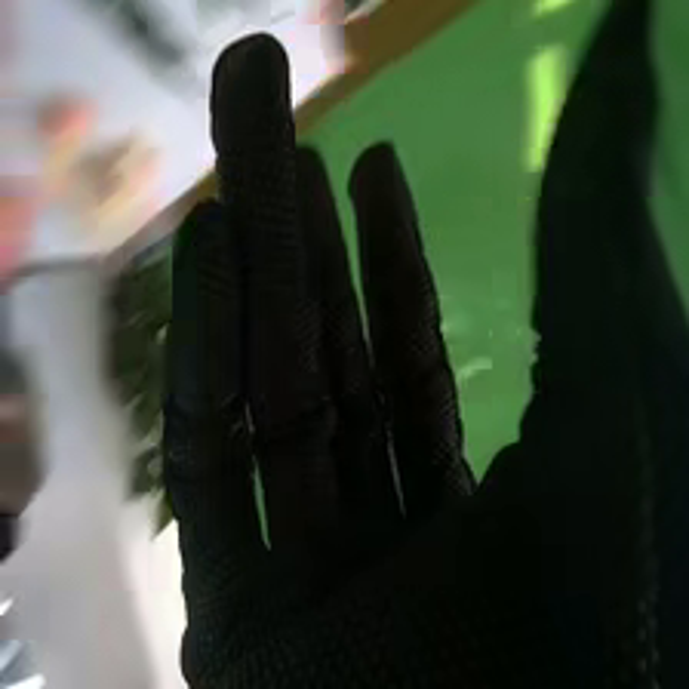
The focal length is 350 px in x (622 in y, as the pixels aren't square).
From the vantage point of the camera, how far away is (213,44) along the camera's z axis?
223 millimetres

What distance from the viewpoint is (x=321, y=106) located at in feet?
1.223

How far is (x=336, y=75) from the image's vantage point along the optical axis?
1.104ft

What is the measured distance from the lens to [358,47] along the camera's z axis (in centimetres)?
31.5

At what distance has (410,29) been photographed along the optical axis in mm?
336
